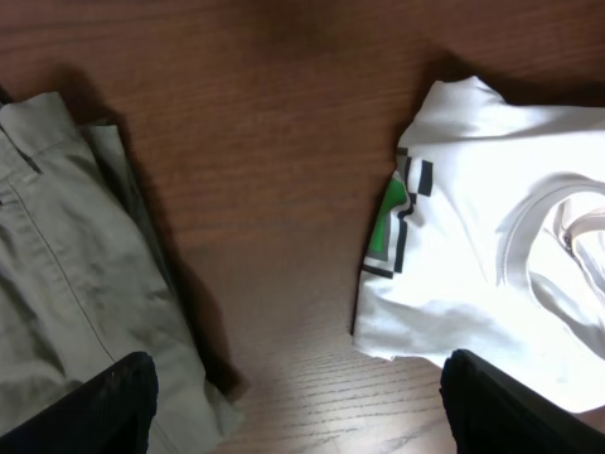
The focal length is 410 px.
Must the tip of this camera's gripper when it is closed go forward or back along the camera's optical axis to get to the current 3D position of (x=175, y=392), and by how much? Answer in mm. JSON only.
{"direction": "forward", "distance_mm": 185}

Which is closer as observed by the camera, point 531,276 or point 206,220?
point 531,276

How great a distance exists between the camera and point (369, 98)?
336 mm

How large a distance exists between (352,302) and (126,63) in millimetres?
272

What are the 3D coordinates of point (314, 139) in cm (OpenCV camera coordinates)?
(1.0, -7.2, 33.8)

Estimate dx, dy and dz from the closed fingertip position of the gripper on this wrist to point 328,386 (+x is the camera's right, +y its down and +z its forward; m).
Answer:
(0.023, 0.102, 0.254)

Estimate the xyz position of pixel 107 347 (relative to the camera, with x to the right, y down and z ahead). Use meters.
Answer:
(-0.128, 0.079, 0.267)

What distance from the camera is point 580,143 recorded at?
26.0 centimetres

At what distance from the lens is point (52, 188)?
264 millimetres

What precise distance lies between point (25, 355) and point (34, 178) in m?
0.12

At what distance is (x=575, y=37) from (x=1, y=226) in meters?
0.45

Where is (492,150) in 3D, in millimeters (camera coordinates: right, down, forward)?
(124, -50, 268)

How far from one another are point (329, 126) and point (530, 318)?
0.21 metres

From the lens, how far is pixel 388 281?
30.7cm

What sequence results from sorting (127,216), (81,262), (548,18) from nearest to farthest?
(81,262) → (127,216) → (548,18)

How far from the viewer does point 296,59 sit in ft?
1.10

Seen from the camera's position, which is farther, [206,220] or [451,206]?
[206,220]

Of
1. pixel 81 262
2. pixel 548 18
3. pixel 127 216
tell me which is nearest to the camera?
pixel 81 262

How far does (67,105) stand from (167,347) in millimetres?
218

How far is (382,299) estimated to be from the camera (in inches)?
12.38

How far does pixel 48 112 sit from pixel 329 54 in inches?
8.39

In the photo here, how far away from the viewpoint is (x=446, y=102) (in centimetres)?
29.2

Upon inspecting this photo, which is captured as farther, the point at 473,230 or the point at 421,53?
the point at 421,53

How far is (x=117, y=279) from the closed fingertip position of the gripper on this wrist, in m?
0.22

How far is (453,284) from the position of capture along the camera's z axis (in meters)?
0.30

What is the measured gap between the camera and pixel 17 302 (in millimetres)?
262

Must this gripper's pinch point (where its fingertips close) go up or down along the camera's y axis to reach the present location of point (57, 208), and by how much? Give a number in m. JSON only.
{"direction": "up", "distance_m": 0.046}
